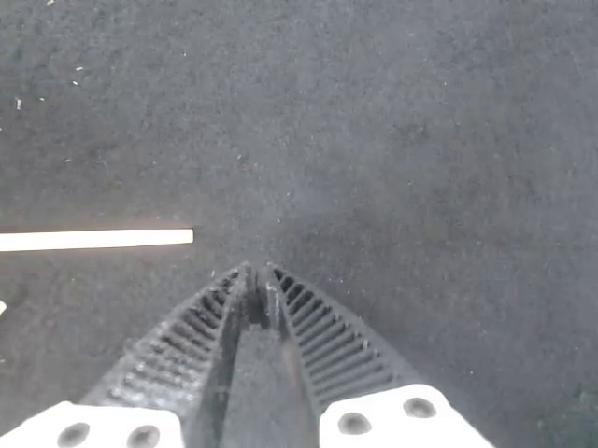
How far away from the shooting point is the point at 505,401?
14.3cm

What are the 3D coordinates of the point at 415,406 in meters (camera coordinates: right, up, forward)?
(0.023, -0.035, 0.080)

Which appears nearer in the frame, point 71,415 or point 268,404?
point 71,415

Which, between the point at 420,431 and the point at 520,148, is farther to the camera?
the point at 520,148

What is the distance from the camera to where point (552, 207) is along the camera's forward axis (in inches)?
5.92

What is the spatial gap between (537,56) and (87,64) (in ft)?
0.55

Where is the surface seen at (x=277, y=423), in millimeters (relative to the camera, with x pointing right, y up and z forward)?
(-5, -69, 143)

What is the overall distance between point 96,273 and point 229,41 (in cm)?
9.7

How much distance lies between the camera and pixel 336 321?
10.4 cm

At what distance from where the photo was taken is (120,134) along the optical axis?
15.6 cm

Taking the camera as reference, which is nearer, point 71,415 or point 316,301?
point 71,415

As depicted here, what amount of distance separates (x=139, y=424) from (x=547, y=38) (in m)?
0.18

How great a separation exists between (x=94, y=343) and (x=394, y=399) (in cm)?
11.0

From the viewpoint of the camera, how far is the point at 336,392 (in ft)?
0.27

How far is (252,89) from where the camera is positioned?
0.16 metres

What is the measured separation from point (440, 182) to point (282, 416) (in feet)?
0.32

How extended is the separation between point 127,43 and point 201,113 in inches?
1.55

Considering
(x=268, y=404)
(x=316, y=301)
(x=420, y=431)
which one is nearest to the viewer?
(x=420, y=431)

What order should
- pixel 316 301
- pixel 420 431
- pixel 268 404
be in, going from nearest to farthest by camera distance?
1. pixel 420 431
2. pixel 316 301
3. pixel 268 404

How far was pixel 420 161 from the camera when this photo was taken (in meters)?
0.15

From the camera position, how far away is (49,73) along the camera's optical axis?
0.16m

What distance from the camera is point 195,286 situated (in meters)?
0.15

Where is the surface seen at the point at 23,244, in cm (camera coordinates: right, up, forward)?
(-9.6, -0.9, 15.1)
